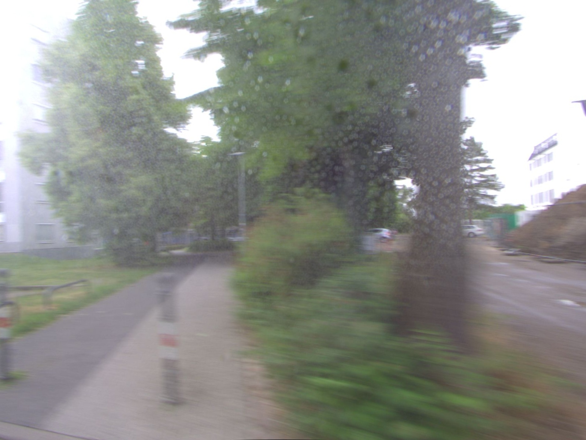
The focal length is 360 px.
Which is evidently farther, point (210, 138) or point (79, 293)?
point (79, 293)

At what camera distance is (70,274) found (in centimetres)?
1429

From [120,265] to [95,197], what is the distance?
156 inches

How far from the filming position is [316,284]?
5.48 metres

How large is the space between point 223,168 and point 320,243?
13.0 meters

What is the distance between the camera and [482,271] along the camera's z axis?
2.60m

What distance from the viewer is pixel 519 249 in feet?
57.5

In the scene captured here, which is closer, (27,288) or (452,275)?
(452,275)

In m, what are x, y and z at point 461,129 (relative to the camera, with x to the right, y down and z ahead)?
(1.24, -0.64, 2.71)

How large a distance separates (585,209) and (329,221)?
17636mm

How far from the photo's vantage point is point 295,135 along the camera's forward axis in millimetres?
3307

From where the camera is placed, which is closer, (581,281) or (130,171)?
(581,281)

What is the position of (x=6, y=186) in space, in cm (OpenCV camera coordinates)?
(-2187, -245, 2668)

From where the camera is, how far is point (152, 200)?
15.0m

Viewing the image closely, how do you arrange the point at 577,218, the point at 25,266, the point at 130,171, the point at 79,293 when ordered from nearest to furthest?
1. the point at 79,293
2. the point at 130,171
3. the point at 577,218
4. the point at 25,266

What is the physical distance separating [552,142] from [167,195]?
290 ft

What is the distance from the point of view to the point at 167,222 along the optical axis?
16644 millimetres

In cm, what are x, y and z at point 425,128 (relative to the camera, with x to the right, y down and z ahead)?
(101, -66, 279)

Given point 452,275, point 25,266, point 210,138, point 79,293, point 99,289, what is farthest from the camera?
point 25,266

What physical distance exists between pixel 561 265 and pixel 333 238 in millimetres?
11070

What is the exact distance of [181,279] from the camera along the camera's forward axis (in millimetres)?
11665

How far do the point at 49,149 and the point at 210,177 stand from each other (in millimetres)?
7155

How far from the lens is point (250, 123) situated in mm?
2931
